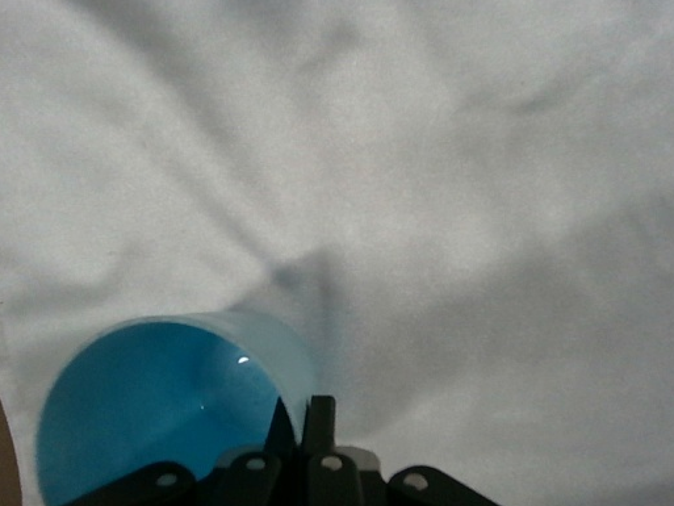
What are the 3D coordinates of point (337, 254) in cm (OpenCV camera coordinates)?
(0.0, 0.1, 21.3)

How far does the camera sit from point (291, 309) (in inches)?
8.46

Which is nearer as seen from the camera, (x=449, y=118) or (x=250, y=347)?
(x=250, y=347)

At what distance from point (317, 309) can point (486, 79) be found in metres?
0.118

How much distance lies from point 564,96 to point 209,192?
0.498 feet

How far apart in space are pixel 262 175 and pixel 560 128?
0.124 metres

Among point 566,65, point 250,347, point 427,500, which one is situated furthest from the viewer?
point 566,65

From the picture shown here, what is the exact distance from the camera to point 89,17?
0.693ft

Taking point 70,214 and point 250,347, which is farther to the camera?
point 70,214

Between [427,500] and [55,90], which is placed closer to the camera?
[427,500]

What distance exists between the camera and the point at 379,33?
0.208m

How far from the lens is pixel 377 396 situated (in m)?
0.214

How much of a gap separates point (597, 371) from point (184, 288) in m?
0.176

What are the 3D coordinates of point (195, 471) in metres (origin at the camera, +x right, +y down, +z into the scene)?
(-0.051, 0.079, 0.185)

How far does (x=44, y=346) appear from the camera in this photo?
0.222 metres

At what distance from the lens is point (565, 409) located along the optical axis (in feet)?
0.688

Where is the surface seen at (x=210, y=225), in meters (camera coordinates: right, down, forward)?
(-0.053, -0.012, 0.215)

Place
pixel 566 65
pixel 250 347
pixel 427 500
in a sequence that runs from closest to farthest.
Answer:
pixel 427 500 < pixel 250 347 < pixel 566 65

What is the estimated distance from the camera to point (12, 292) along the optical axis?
0.222 m

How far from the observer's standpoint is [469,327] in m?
0.211

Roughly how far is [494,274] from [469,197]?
0.033 meters

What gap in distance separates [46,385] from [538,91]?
245 millimetres

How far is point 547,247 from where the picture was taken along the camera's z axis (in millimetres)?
209
